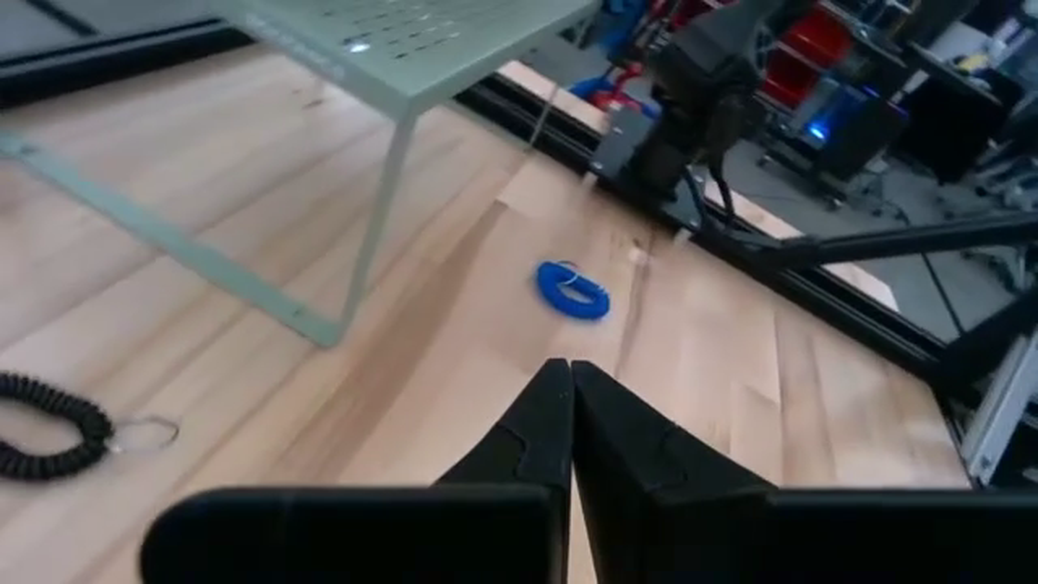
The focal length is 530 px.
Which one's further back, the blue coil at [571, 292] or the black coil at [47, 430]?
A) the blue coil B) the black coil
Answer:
A) the blue coil
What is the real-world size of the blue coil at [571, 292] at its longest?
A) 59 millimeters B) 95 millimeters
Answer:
A) 59 millimeters
